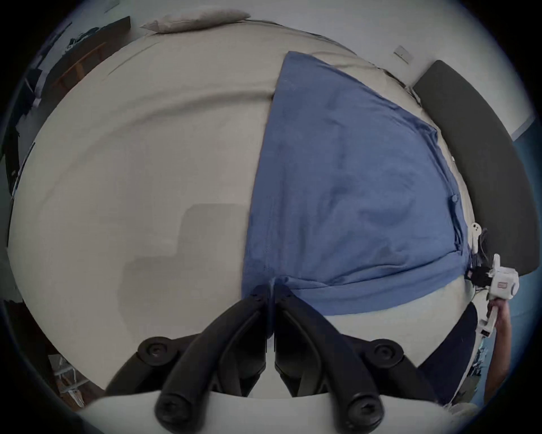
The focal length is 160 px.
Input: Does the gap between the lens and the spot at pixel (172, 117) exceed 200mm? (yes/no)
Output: No
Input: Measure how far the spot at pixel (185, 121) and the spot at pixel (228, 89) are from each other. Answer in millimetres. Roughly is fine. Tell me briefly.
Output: 72mm or so.
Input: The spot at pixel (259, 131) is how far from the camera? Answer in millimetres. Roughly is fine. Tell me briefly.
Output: Depth: 142mm.
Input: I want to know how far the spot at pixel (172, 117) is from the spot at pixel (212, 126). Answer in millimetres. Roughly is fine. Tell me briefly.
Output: About 48mm apart.
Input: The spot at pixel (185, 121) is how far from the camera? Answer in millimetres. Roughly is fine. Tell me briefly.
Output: Roughly 125mm.
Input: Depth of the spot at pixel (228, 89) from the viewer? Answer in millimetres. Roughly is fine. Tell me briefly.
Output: It's about 149mm away.
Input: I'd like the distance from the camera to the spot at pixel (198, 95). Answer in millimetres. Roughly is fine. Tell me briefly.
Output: About 137mm from the camera.
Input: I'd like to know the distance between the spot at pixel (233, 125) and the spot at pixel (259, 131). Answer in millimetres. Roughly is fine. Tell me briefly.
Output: Looks like 27mm.
